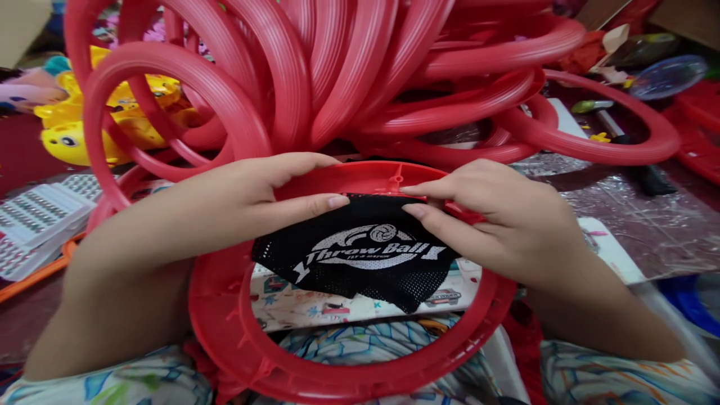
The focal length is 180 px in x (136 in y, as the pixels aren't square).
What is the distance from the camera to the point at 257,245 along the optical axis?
0.136 m

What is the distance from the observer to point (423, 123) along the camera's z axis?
0.692ft

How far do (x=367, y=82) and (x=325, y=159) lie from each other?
11.0 centimetres

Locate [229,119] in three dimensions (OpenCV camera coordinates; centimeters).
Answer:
(-13.9, -11.3, 18.7)

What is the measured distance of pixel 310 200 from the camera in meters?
0.122

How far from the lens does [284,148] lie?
0.212m

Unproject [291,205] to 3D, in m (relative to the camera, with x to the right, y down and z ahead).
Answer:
(-0.045, 0.003, 0.111)

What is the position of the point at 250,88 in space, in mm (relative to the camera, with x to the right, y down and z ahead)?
(-116, -154, 185)

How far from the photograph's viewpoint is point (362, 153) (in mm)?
309

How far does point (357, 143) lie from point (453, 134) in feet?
0.568

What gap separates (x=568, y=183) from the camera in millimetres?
278

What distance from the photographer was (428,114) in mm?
208

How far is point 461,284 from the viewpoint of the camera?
21.9 centimetres

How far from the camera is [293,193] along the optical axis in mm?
142
